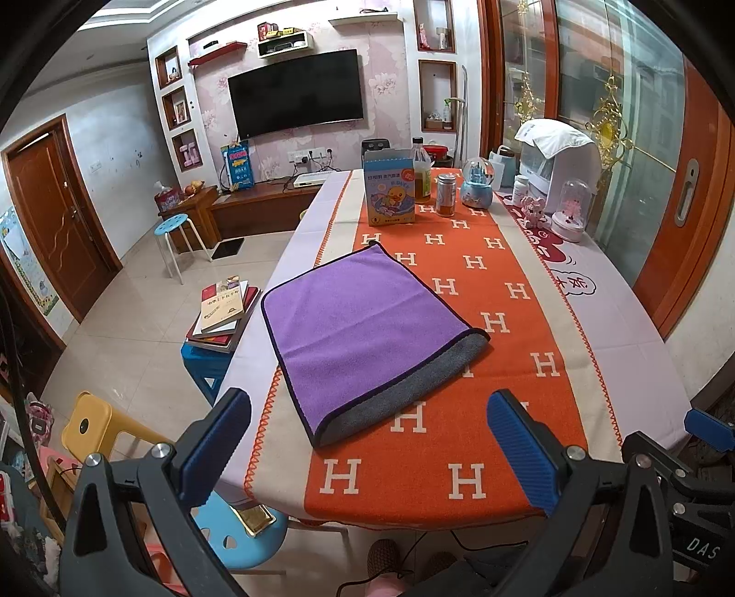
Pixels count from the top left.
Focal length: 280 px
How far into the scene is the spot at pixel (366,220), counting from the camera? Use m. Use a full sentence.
From where the picture was taken, the spot at pixel (366,220) is about 0.746 m away.
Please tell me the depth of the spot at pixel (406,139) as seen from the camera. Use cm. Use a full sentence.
The spot at pixel (406,139) has a depth from the camera of 203.8 cm.
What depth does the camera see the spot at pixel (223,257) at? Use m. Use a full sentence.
The spot at pixel (223,257) has a depth from the camera of 2.157 m.
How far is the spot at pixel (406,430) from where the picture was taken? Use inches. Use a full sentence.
Relative to the camera, the spot at pixel (406,430) sits at a depth of 13.3 in.
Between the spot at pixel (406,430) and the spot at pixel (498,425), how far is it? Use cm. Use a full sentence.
The segment joining the spot at pixel (498,425) and the spot at pixel (406,430) has a length of 26.0 cm.
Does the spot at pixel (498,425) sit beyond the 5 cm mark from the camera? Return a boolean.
True
